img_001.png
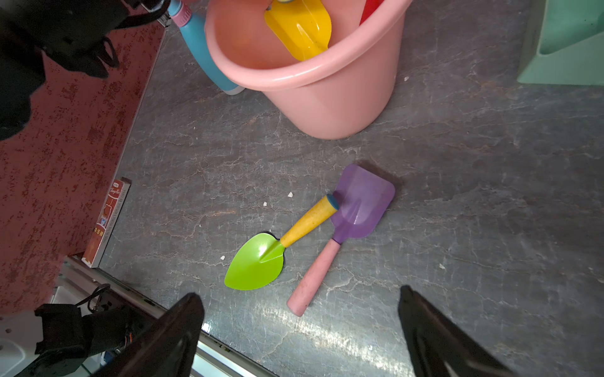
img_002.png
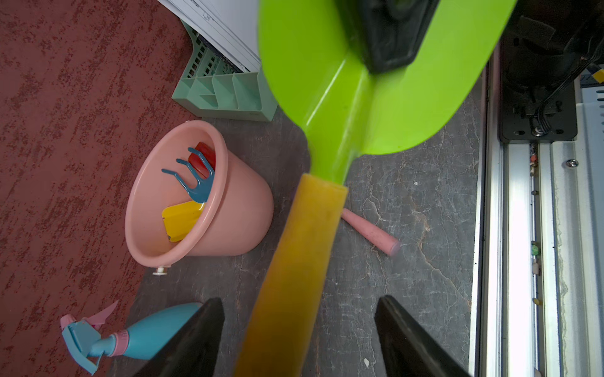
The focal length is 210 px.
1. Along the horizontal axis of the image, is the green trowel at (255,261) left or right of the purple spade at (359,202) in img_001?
Left.
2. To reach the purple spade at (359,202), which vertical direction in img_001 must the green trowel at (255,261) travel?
Up.
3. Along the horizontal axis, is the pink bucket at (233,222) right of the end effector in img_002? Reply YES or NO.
NO.
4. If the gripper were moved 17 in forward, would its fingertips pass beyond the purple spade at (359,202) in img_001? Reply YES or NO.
YES.
